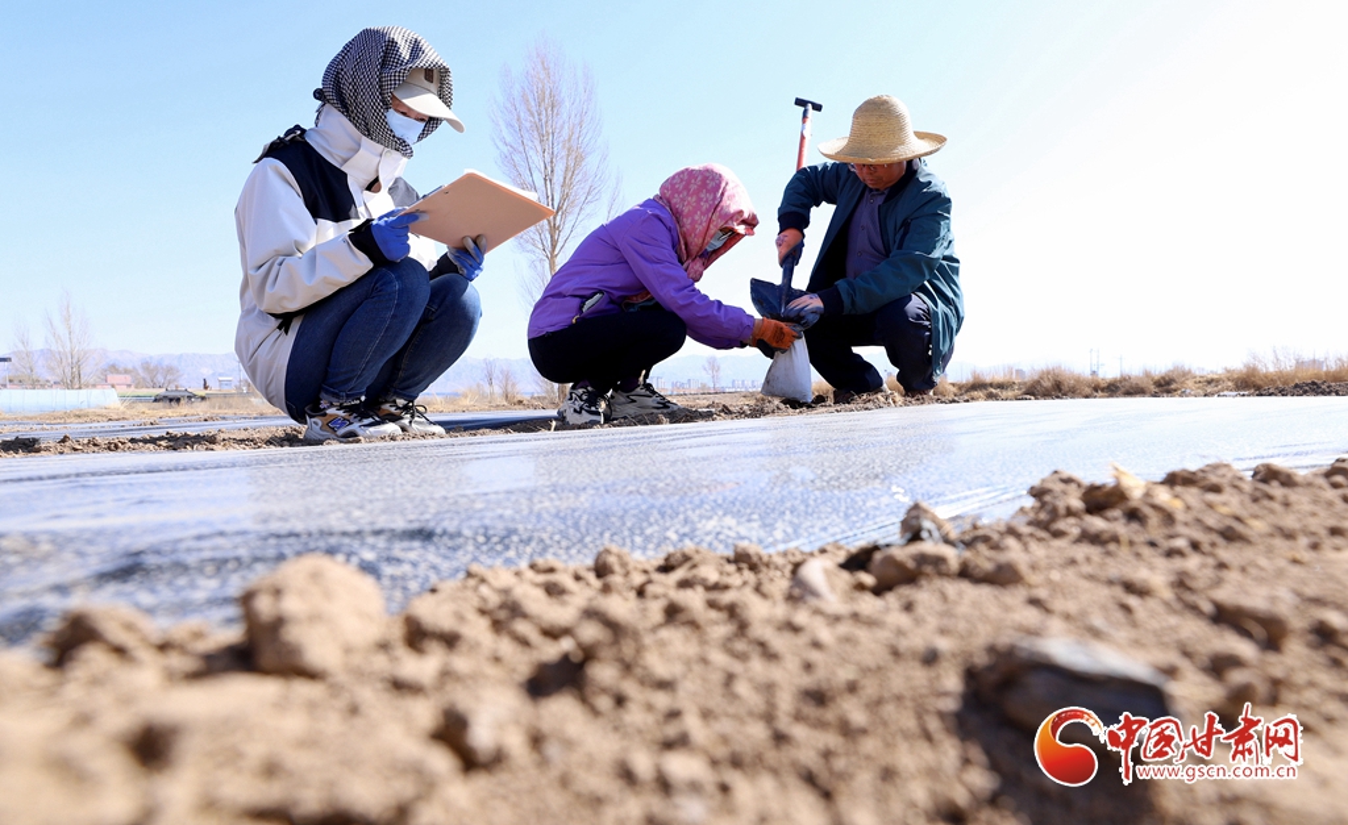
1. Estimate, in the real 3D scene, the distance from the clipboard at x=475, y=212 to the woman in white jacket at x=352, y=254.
Just about 33.9 centimetres.
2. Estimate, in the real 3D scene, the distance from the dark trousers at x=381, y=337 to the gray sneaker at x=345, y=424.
Just about 21.4 centimetres.
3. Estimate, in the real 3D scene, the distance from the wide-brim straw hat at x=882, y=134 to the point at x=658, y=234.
Just about 80.3 centimetres.
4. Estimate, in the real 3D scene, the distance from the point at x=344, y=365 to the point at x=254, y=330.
Just about 23.5 centimetres.
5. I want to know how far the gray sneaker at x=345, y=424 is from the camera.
It's roughly 190.4 centimetres from the lens.
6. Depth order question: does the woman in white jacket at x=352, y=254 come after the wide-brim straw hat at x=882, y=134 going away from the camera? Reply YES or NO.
NO.
